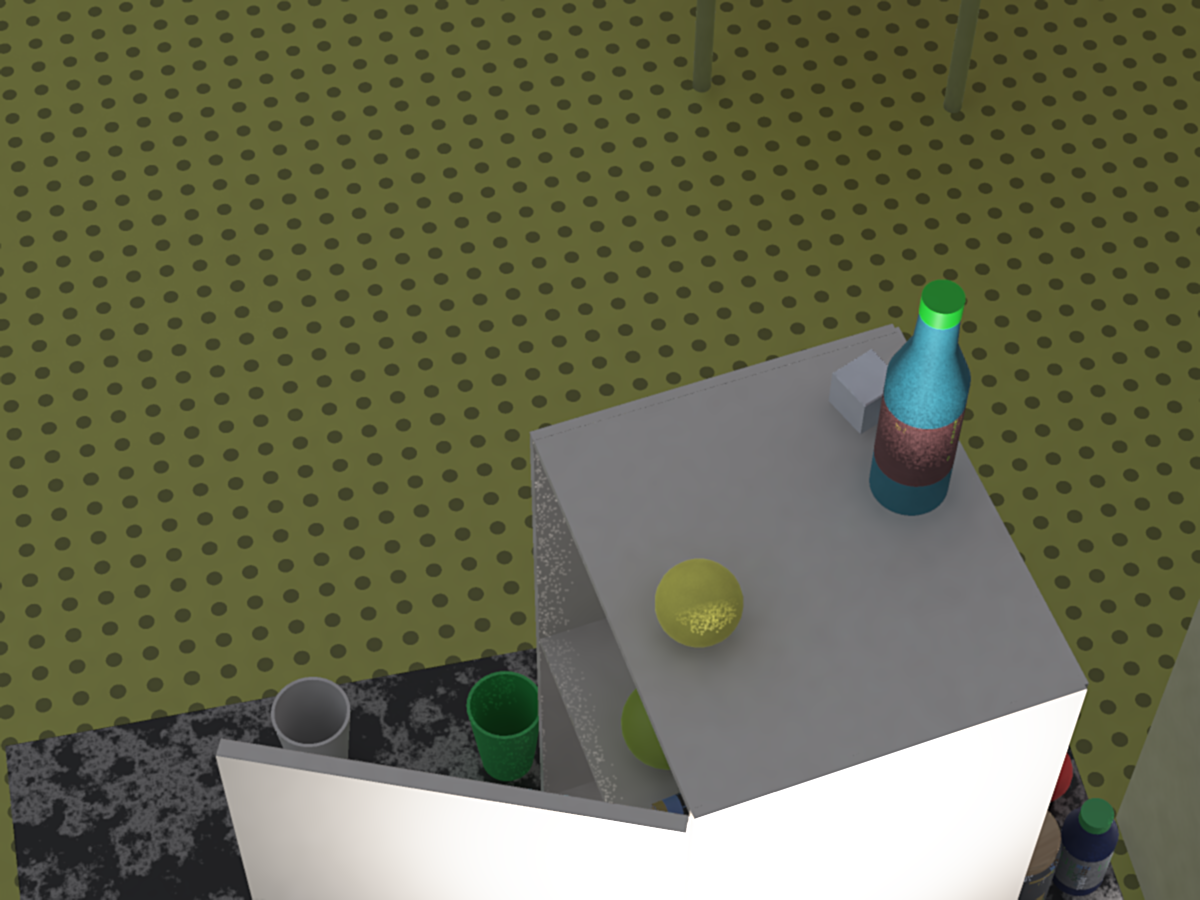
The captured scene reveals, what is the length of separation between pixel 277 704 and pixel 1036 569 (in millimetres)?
1377

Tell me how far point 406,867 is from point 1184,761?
1.324 meters

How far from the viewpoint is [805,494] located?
1.965 metres

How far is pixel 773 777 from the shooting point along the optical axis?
1.833 metres

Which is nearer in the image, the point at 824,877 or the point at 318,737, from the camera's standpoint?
the point at 824,877

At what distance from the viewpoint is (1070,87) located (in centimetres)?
397.0

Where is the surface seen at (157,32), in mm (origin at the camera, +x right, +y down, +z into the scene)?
(-681, -642, 4025)

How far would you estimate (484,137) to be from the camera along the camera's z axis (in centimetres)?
391.0

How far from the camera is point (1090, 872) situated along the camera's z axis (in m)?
2.407

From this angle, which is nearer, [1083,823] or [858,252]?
[1083,823]

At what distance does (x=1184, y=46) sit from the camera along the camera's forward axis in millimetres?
4018

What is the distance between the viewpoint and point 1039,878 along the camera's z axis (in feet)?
7.698

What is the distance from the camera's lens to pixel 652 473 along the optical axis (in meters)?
1.975

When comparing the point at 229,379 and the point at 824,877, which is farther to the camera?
the point at 229,379

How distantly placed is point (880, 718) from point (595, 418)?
328 mm

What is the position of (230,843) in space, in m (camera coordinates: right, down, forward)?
(-0.350, 0.373, 2.477)

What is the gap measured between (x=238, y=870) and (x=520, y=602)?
3.431 feet

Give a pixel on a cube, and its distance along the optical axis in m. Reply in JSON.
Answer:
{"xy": [859, 390], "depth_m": 1.971}
